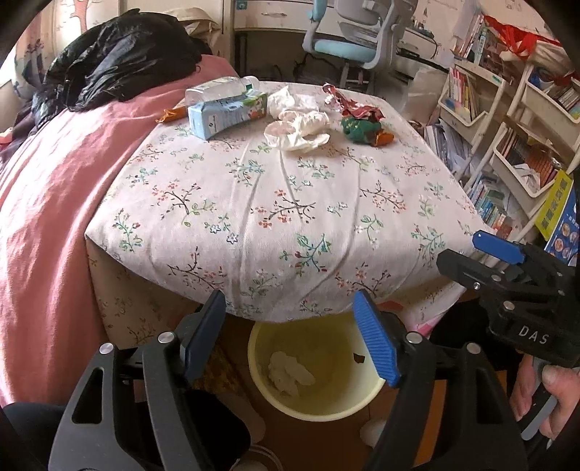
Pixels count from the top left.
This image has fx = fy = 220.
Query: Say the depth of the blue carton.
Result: 26.0 centimeters
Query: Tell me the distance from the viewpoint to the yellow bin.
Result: 23.8 centimeters
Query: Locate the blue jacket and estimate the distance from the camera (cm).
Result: Not in the image
